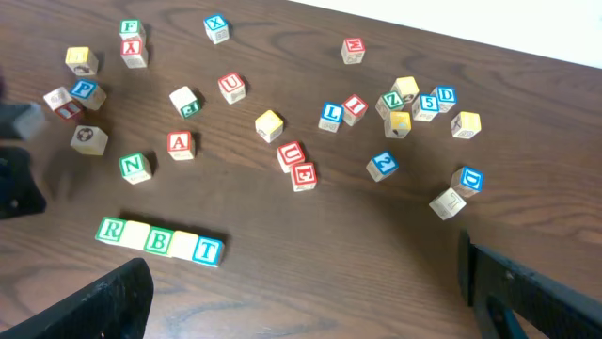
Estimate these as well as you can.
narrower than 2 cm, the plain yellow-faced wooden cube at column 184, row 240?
No.

